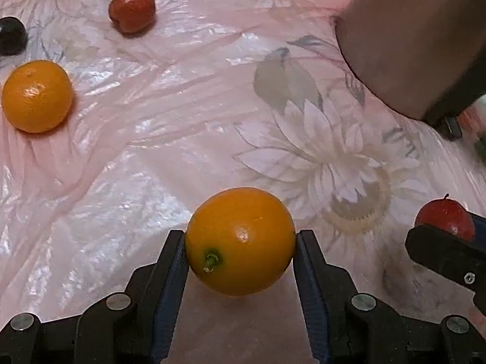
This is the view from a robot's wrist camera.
In reality, the large round orange fruit at (241, 237) is 1.5 in wide.
In this image, the depth of the tall dark kettle at (443, 20) is roughly 7.1 in.
Between the large round orange fruit at (241, 237) and the dark fruit at (9, 39), the one more in the foreground is the large round orange fruit.
